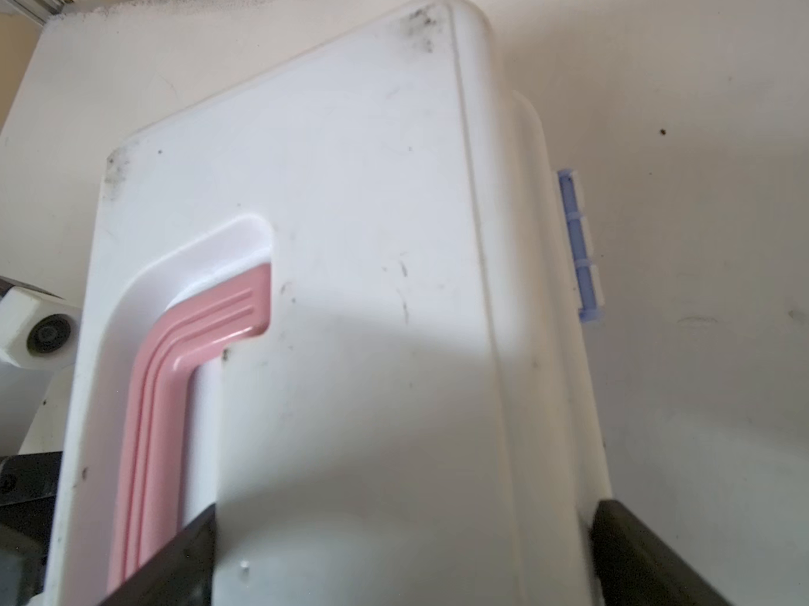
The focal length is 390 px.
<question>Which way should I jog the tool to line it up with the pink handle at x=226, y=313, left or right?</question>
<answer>left</answer>
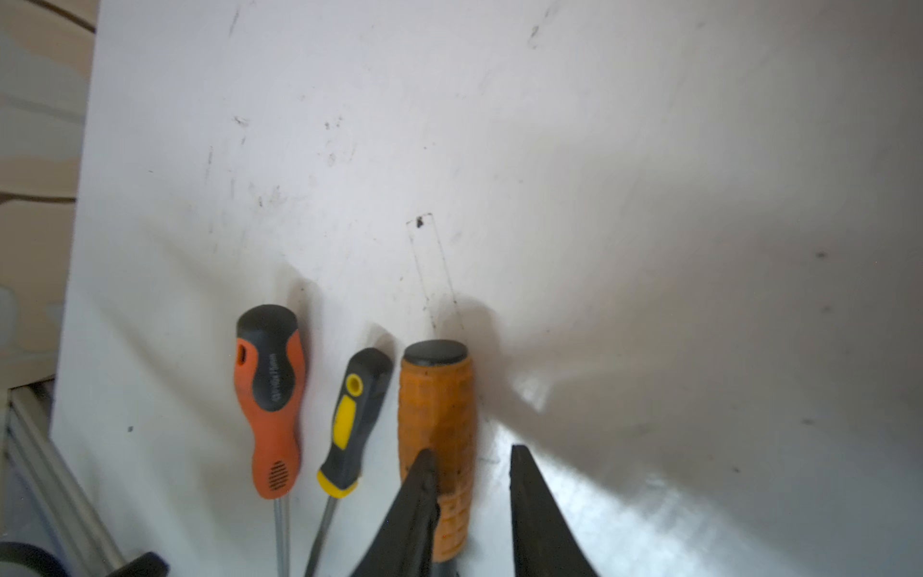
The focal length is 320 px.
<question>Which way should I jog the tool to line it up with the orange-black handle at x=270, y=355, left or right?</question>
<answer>left</answer>
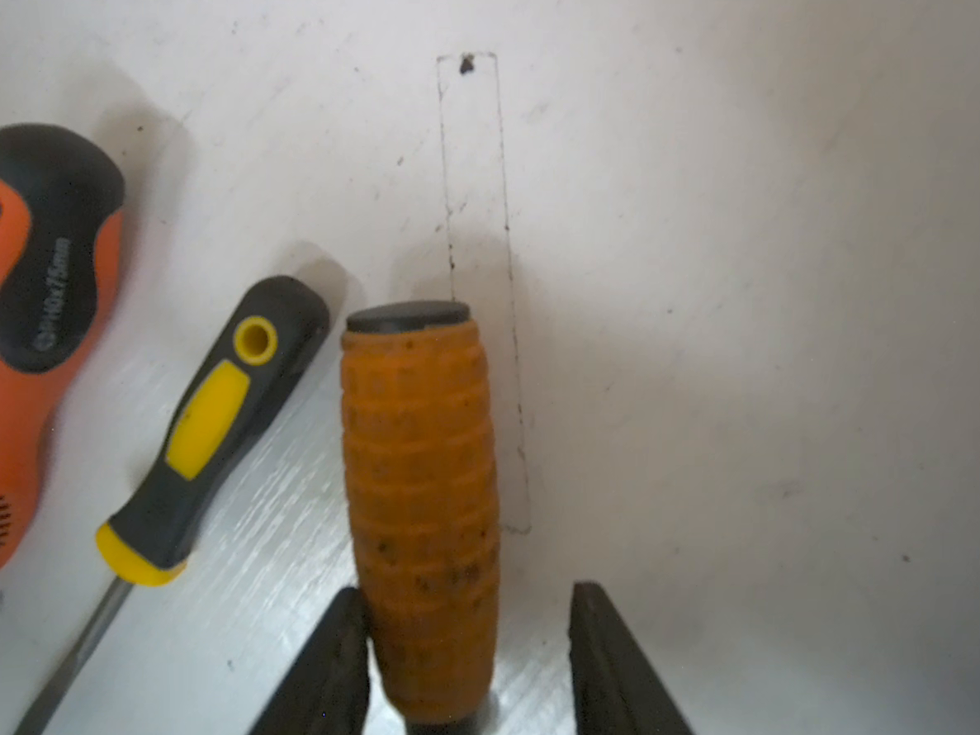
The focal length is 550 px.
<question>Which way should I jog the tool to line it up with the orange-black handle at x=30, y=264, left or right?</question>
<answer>left</answer>
